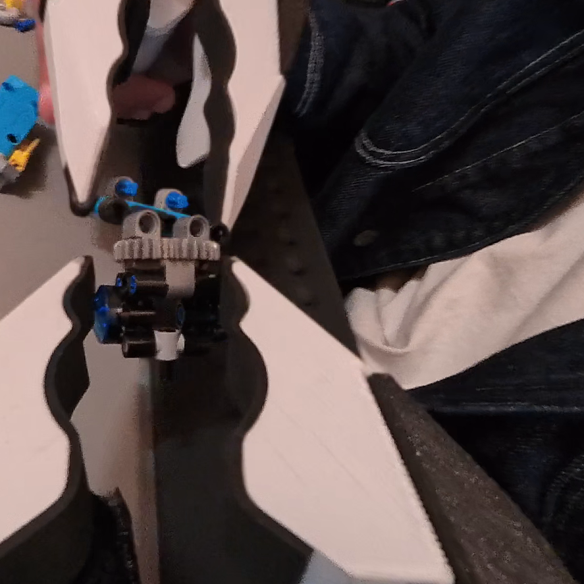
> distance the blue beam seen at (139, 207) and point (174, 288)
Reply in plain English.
The distance is about 3.0cm.
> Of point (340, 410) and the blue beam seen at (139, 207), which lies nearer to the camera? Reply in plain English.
Point (340, 410), it seems.
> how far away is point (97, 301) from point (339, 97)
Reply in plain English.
The distance is about 29.2cm.
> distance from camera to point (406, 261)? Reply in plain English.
The depth is 37.3cm.
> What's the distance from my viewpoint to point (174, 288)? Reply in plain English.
Looks like 13.3cm.
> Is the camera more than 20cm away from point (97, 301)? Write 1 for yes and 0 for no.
0
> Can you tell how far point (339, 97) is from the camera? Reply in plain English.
The camera is 38.1cm from point (339, 97).
